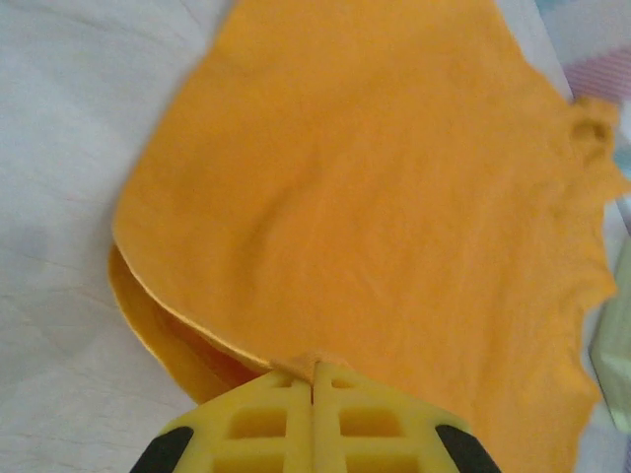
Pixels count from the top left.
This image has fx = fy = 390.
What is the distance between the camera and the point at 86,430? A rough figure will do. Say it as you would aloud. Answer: Seventeen centimetres.
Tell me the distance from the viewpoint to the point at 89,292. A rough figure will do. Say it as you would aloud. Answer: Seventeen centimetres.
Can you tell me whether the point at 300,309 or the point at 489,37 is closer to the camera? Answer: The point at 300,309.
